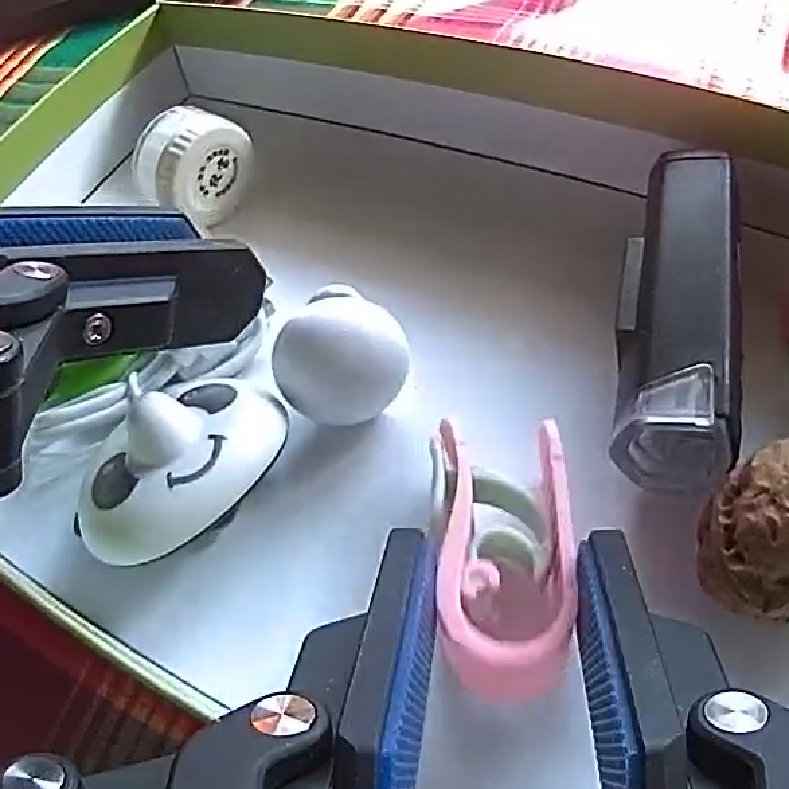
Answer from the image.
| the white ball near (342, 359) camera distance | 14.9 cm |
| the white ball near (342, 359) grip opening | 2.5 cm |
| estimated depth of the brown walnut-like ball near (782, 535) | 11.6 cm |
